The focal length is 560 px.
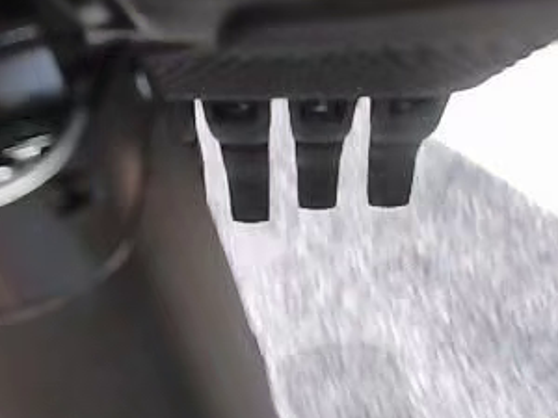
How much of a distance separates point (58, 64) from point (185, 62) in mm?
17

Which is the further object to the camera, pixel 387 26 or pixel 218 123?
pixel 218 123

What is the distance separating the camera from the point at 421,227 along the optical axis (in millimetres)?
563

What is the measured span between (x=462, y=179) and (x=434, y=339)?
16.9 centimetres

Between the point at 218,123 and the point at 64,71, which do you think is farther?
the point at 218,123

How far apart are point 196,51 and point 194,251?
0.91 inches

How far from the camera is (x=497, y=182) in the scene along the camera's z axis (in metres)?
0.567

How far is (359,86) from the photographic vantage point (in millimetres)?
76

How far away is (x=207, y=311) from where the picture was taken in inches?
2.77

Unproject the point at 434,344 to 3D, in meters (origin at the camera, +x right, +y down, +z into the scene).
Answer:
(0.140, 0.123, 0.506)

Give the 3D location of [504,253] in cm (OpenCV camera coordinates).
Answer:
(21.2, 4.2, 53.6)

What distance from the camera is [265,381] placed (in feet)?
0.282

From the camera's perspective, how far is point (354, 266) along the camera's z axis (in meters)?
0.551

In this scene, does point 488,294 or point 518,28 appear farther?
point 488,294

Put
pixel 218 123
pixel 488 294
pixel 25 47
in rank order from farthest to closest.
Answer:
1. pixel 488 294
2. pixel 218 123
3. pixel 25 47

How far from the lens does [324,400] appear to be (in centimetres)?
49.4

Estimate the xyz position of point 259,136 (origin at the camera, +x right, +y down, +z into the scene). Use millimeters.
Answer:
(-4, -16, 121)

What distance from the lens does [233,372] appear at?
7.5 centimetres

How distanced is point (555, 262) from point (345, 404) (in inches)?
9.26

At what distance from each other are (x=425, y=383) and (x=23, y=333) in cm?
48.5

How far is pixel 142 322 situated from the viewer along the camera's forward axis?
0.062m

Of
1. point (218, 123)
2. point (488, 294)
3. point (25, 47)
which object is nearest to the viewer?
point (25, 47)

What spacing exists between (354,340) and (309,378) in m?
0.054
